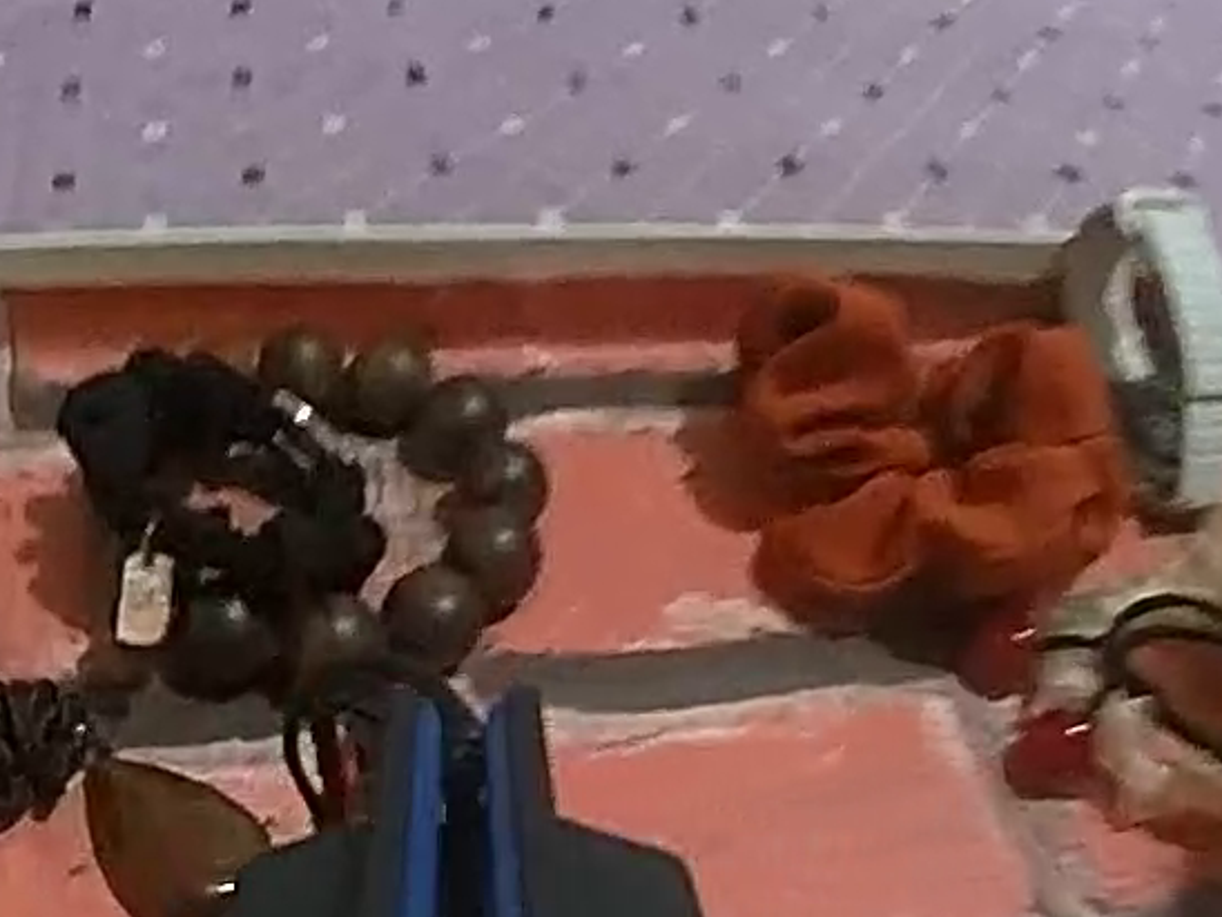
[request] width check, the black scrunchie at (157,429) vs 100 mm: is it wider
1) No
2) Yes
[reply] 1
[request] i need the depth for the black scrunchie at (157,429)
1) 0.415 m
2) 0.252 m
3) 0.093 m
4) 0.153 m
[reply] 2
